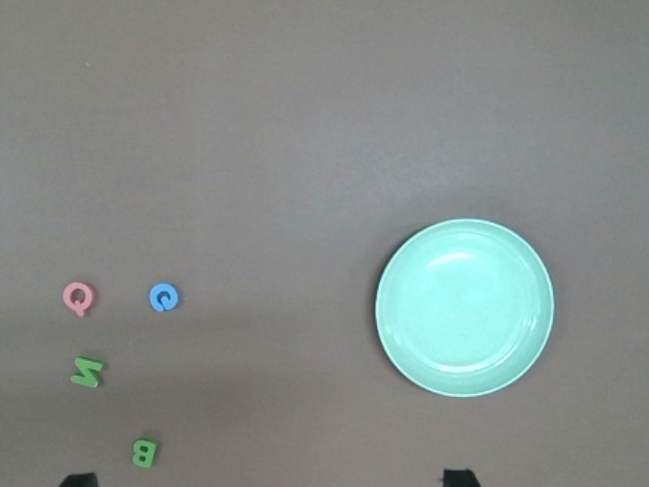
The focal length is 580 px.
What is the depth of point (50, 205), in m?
0.653
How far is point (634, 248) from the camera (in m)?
0.656
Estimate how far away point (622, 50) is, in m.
0.641
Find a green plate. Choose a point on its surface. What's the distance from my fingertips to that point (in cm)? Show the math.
Where the fingertips would meet: pixel (271, 481), depth ≈ 16.4 cm
Green plate: pixel (464, 293), depth ≈ 65.7 cm
Ahead = object depth - fingertip depth = 65.7 - 16.4 = 49.3 cm
Right of the fingertips ≈ 18.5 cm
Down from the fingertips ≈ -3.3 cm
Distance = √(ahead² + right² + down²) = √(49.3² + 18.5² + (-3.3)²) = 52.8 cm
